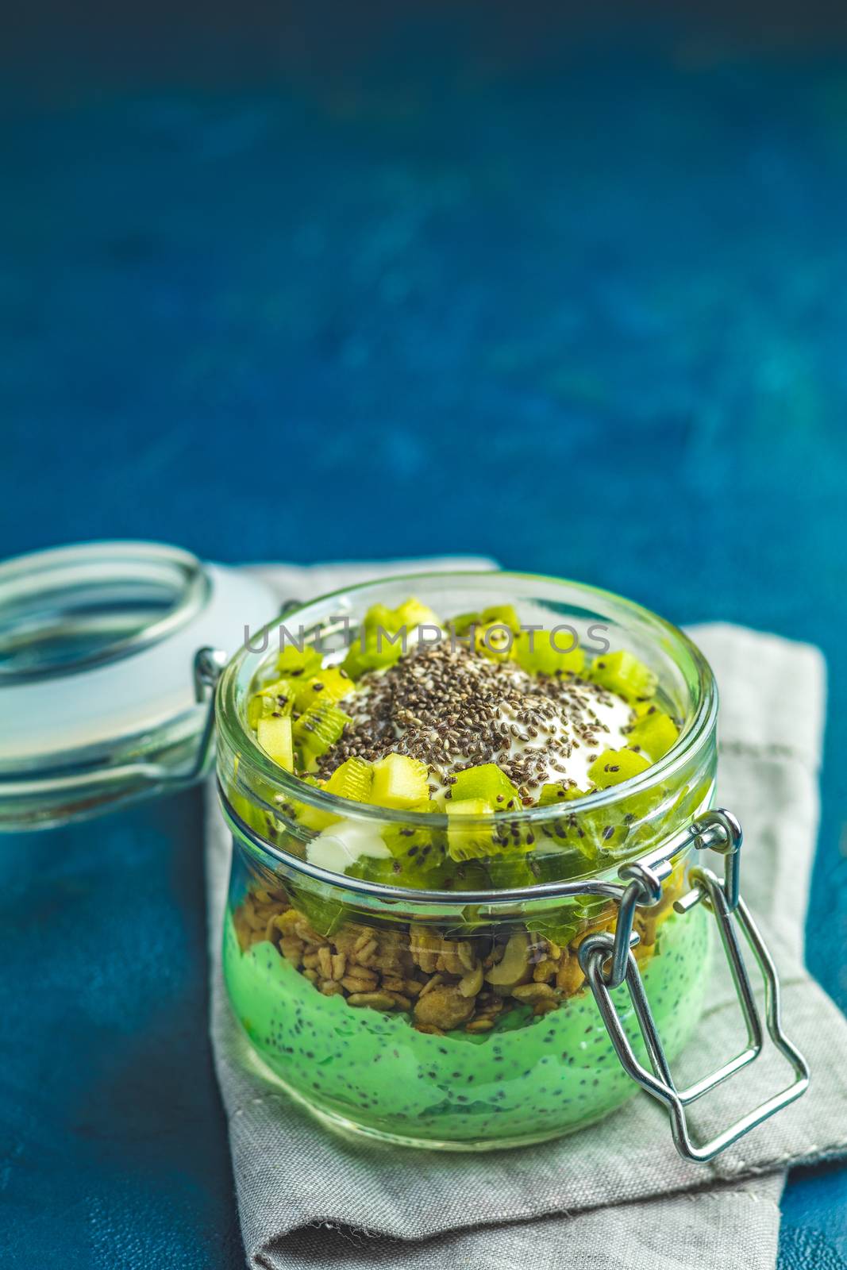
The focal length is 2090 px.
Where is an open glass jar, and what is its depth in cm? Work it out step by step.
Pixel: (502, 933)
Endpoints: (232, 867), (771, 969)
Span in the image = √((771 − 232)² + (969 − 867)²) = 549 px
Real span ≈ 10.2 cm
Distance = focal length × real span / span in the image = 2090 × 10.2 / 549 = 38.8 cm
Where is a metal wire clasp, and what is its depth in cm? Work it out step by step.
Pixel: (622, 967)
Endpoints: (673, 840), (714, 1155)
Span in the image = √((714 − 673)² + (1155 − 840)²) = 318 px
Real span ≈ 5.8 cm
Distance = focal length × real span / span in the image = 2090 × 5.8 / 318 = 38.1 cm
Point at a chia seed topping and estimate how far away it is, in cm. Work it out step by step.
Pixel: (479, 719)
Endpoints: (349, 711), (624, 727)
Span in the image = √((624 − 349)² + (727 − 711)²) = 275 px
Real span ≈ 5.3 cm
Distance = focal length × real span / span in the image = 2090 × 5.3 / 275 = 40.3 cm
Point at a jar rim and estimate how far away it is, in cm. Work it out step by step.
Pixel: (438, 818)
Endpoints: (221, 749), (717, 689)
Span in the image = √((717 − 221)² + (749 − 689)²) = 500 px
Real span ≈ 9.5 cm
Distance = focal length × real span / span in the image = 2090 × 9.5 / 500 = 39.7 cm
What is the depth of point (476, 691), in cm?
41.1
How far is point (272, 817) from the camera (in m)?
0.391
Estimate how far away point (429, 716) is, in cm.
40.4
